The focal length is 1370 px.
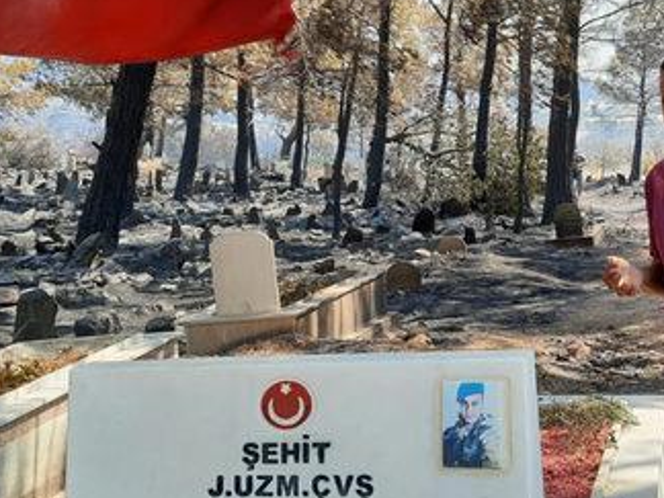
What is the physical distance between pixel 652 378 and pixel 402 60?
20.0 m

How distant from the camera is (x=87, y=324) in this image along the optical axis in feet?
41.2

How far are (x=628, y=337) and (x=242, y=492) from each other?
10.1 metres

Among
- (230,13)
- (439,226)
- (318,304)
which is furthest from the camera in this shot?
(439,226)

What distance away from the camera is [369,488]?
2947mm

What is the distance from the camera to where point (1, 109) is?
1856 inches

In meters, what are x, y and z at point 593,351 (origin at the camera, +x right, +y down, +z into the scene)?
(2.31, 0.91, 11.96)

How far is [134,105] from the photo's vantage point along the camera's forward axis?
20.1 meters

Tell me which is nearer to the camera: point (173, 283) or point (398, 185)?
point (173, 283)

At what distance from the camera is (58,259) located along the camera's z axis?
68.5 ft

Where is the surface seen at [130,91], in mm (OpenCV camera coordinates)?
(-2875, -2264, 19932)

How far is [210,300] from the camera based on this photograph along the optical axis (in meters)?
16.5

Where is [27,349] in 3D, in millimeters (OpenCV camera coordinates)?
(-2133, 707, 9902)

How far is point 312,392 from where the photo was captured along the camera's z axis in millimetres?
3017

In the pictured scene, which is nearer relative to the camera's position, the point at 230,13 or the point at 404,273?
the point at 230,13

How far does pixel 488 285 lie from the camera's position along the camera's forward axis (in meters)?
17.5

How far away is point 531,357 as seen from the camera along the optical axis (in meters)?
2.87

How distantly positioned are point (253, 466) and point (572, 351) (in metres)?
9.13

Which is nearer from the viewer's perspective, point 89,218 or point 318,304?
point 318,304

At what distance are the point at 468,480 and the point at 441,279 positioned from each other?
1532cm

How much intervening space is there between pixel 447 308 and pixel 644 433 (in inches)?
353

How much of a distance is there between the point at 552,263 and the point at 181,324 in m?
10.1

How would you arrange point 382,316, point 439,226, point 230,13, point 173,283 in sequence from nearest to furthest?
1. point 230,13
2. point 382,316
3. point 173,283
4. point 439,226
